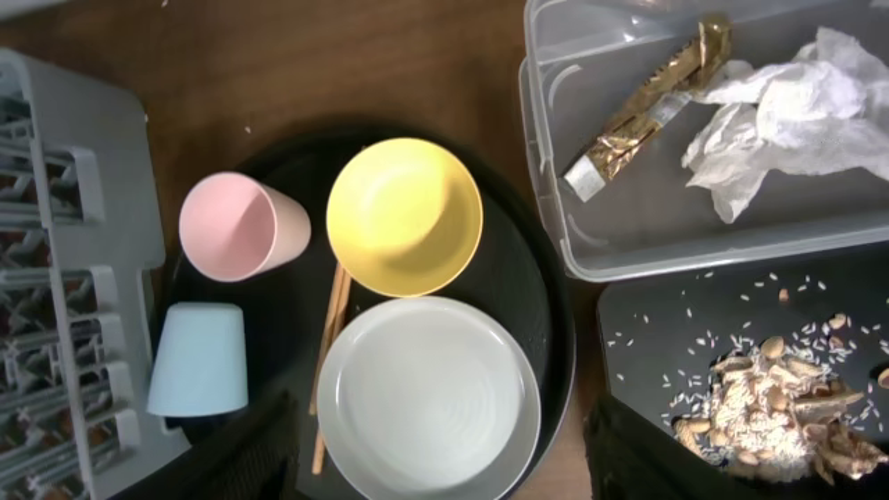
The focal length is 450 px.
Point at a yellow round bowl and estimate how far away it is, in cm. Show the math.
Pixel: (406, 199)
Opposite edges: (349, 273), (459, 163)
Apparent span = √((459 − 349)² + (273 − 163)²) = 156 px
Actual span ≈ 12.5 cm
Depth = focal length × actual span ÷ apparent span = 450 × 12.5 ÷ 156 = 36.1 cm
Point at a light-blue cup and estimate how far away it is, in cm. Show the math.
Pixel: (199, 379)
Opposite edges: (197, 303), (197, 415)
Apparent span = 415 − 303 = 112 px
Actual span ≈ 8.8 cm
Depth = focal length × actual span ÷ apparent span = 450 × 8.8 ÷ 112 = 35.4 cm
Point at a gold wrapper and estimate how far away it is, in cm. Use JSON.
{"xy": [659, 99], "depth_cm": 34.1}
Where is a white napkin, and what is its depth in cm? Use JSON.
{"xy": [800, 120], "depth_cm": 31.6}
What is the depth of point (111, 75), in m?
0.43
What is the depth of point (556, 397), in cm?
36.2
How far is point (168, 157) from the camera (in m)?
0.42
